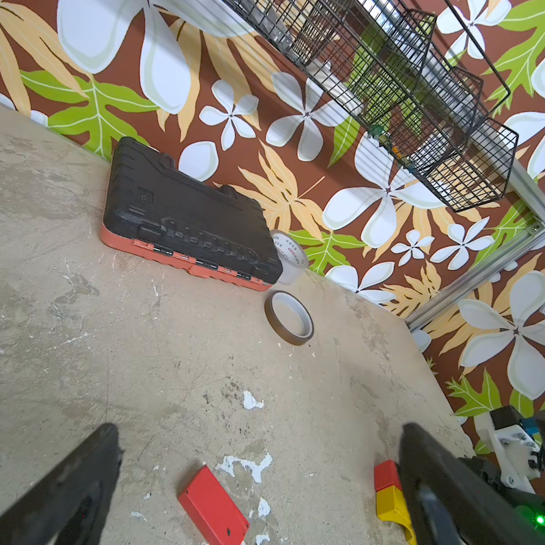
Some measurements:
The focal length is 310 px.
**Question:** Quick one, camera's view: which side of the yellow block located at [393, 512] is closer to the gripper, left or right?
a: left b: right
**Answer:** a

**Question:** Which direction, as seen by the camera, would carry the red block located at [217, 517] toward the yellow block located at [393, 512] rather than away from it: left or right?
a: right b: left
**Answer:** a

